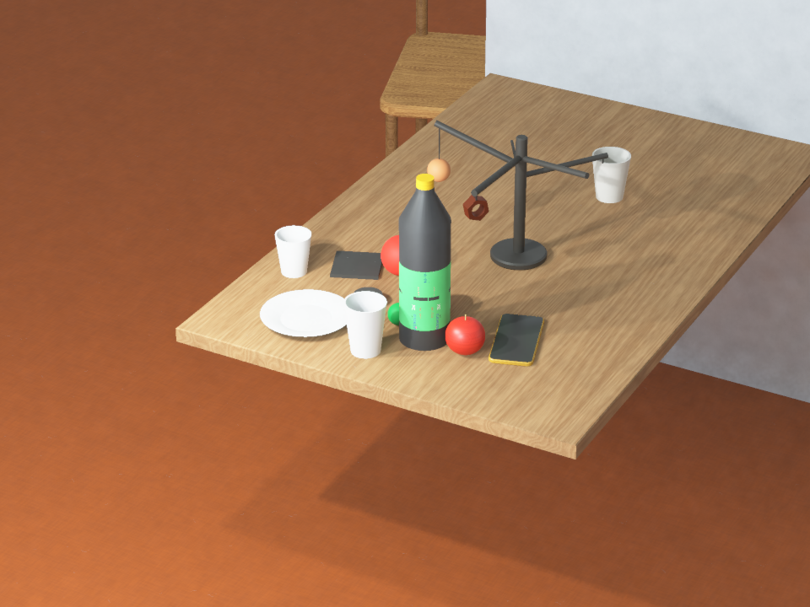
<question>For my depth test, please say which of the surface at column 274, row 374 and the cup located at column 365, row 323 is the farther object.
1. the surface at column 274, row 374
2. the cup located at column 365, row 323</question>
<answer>1</answer>
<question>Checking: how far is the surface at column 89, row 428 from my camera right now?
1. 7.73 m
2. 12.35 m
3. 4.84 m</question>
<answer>3</answer>
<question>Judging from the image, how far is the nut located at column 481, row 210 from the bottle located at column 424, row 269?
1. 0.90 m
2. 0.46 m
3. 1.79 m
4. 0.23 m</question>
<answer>4</answer>
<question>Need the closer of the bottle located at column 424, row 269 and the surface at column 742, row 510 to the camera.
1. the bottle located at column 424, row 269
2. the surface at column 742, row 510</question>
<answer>1</answer>
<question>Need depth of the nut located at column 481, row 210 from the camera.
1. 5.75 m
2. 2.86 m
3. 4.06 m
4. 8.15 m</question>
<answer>3</answer>
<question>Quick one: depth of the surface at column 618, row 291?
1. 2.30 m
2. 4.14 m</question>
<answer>2</answer>
